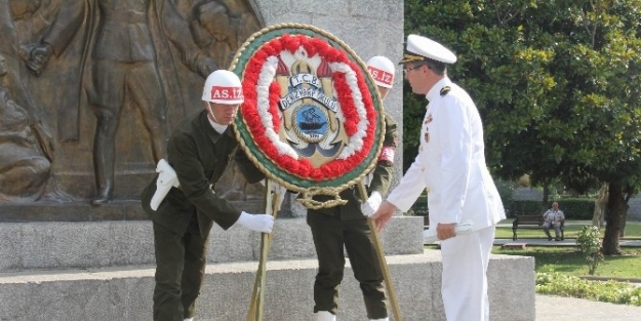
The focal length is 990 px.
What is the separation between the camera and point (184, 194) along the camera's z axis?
6.21m

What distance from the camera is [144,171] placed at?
8.11 meters

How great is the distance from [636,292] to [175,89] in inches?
212

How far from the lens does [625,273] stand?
18.5 metres

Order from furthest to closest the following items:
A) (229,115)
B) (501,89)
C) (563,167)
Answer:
(563,167), (501,89), (229,115)

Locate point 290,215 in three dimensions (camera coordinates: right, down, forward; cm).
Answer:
(-26, 48, 858)

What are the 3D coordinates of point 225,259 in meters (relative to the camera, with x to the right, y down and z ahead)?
(-0.78, 0.82, 8.09)

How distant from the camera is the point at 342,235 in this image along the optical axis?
6.94 meters

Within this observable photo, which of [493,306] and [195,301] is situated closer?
[195,301]

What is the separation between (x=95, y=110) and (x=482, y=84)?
10.7m

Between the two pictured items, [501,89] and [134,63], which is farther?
[501,89]

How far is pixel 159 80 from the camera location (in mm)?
8125

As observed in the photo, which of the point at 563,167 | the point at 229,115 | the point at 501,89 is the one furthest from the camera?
the point at 563,167

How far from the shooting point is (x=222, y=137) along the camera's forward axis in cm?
630

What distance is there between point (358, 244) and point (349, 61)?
4.25ft

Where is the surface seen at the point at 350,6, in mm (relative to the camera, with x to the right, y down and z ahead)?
(269, -1390, 8906)

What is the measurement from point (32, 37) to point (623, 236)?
2772 centimetres

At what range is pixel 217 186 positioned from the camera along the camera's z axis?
8406 millimetres

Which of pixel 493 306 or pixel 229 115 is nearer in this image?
pixel 229 115

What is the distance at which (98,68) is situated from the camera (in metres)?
7.92

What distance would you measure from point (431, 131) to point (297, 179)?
1.10 meters

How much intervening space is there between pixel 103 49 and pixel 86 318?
222 centimetres

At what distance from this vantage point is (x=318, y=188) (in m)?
6.55
